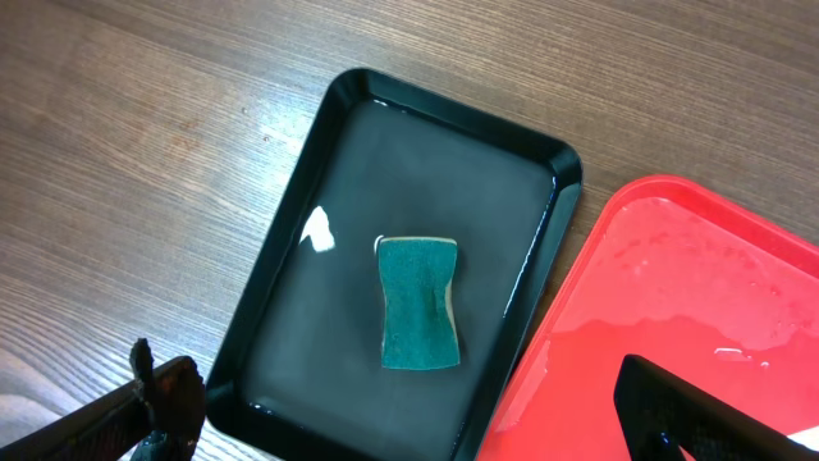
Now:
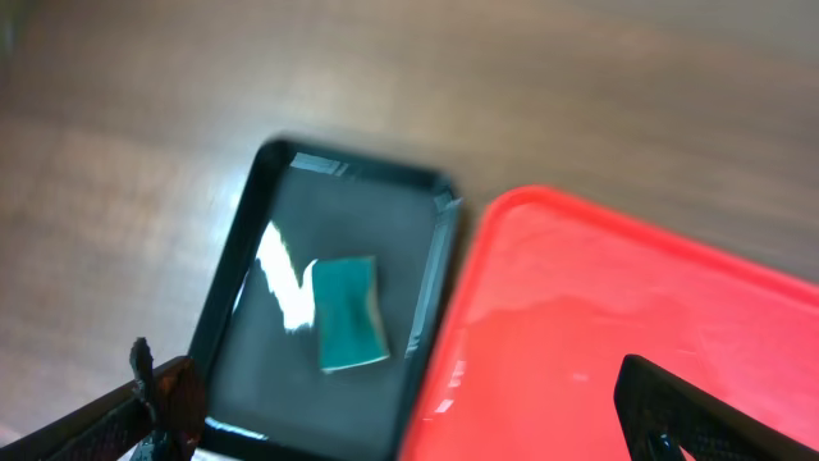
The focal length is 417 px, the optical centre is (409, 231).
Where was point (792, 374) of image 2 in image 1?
out of view
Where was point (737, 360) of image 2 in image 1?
out of view
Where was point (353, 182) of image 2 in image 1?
[442, 138]
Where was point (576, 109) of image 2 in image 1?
[747, 77]
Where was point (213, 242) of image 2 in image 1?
[262, 189]
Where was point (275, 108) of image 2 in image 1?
[352, 26]
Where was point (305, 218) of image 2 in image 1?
[377, 176]
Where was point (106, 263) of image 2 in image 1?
[138, 198]
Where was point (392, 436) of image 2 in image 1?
[452, 446]
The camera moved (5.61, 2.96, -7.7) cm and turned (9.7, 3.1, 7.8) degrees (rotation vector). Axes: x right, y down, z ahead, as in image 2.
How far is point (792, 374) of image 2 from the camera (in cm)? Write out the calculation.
In image 1: out of view, so can't triangulate
Depth ≈ 36.3 cm
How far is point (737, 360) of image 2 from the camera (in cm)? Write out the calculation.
In image 1: out of view, so can't triangulate
Depth ≈ 36.6 cm
